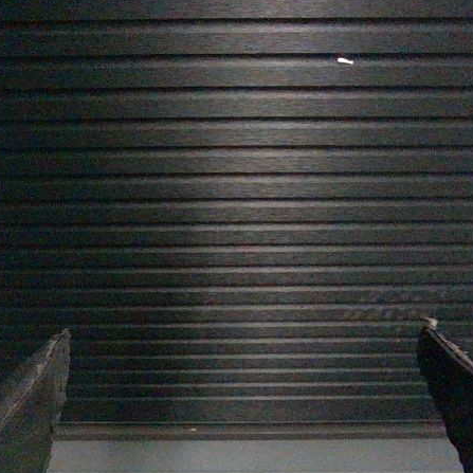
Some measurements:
To grab the small white fleck seen at (x=346, y=61), do I steer left or right?
right
by how far is the small white fleck seen at (x=346, y=61) above or below the gripper axis in the wrist cam image
(Unit: mm)
34 mm up
Compute the distance along the gripper's forward axis from the finger tips to the small white fleck seen at (x=346, y=61). (Unit: mm)
around 254 mm
